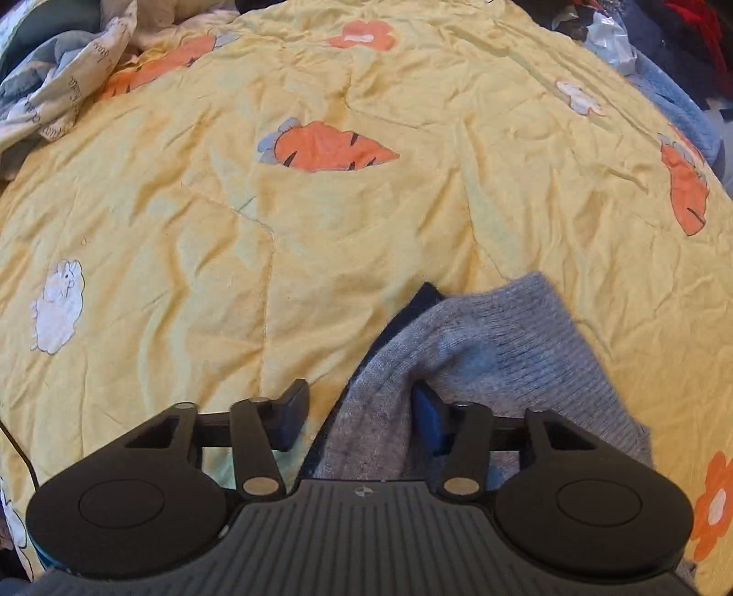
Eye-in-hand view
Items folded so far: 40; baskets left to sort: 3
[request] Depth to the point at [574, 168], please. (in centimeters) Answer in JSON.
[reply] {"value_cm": 22.3}
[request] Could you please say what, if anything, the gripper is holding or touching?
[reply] Grey cloth between its open fingers, not clearly gripped
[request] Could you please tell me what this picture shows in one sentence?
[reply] A black two-fingered gripper is over a grey piece of clothing with a dark edge, lying on a yellow bedspread patterned with carrots, flowers and white animals.
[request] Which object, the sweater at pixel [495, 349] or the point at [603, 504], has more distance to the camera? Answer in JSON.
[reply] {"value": "sweater at pixel [495, 349]"}
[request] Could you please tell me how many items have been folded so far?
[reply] 40 items
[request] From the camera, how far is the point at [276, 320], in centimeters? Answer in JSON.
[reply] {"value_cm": 17.7}
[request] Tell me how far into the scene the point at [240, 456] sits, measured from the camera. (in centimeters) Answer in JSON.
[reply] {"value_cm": 6.3}
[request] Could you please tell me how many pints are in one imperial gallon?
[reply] 8 pints
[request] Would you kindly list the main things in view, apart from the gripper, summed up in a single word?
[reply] Fabrics
